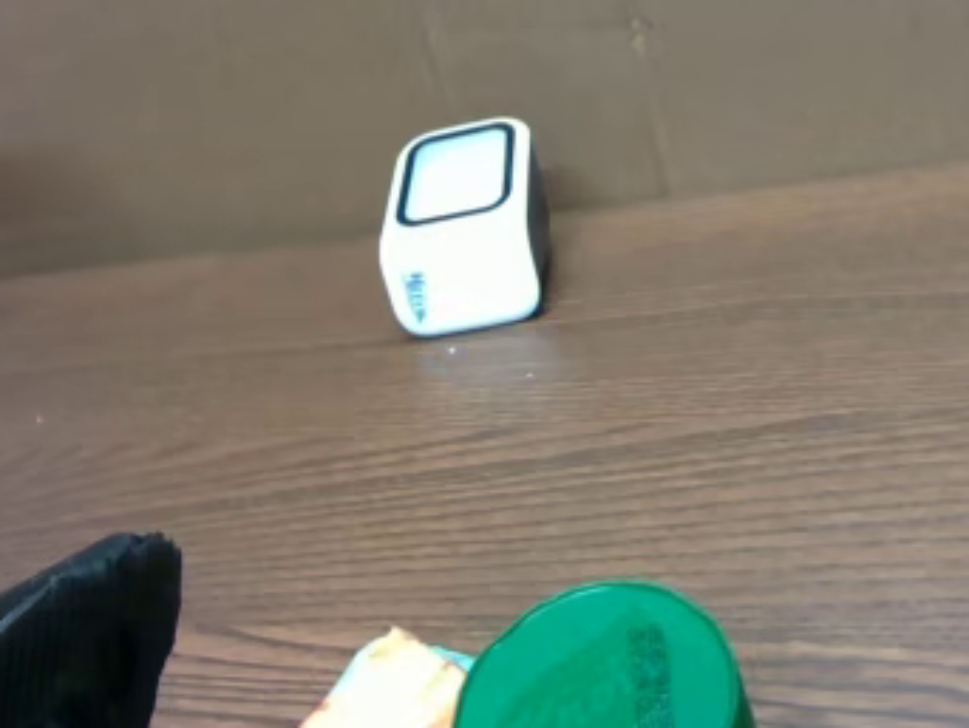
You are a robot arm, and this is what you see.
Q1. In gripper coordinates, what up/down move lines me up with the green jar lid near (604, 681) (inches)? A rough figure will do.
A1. down: 4

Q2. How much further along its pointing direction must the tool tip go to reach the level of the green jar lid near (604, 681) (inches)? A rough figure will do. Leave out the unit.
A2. 3

